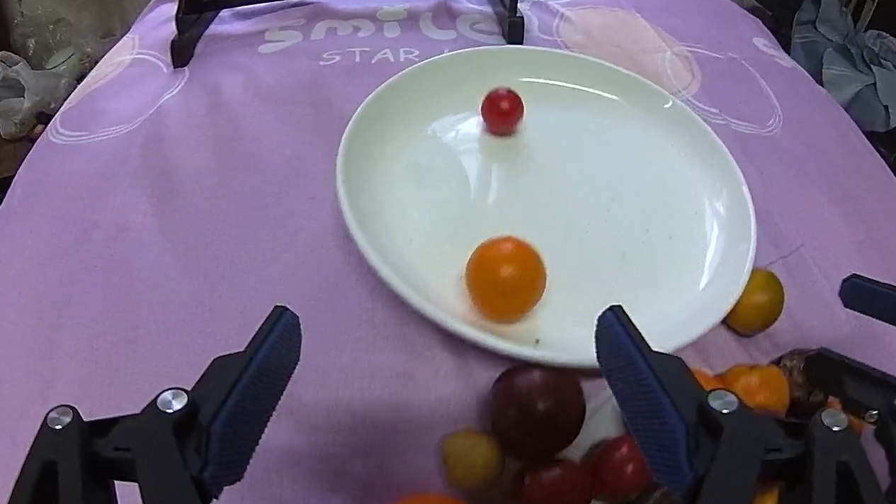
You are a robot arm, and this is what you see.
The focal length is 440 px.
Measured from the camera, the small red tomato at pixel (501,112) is 28.2 centimeters away.
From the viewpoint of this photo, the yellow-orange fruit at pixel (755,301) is 18.9 centimeters away.
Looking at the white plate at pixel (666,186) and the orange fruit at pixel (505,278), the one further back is the white plate.
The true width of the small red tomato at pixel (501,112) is 2.9 centimeters.
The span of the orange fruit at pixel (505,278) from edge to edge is 3.7 centimeters.
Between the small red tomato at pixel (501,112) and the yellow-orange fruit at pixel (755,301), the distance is 19.7 centimeters.
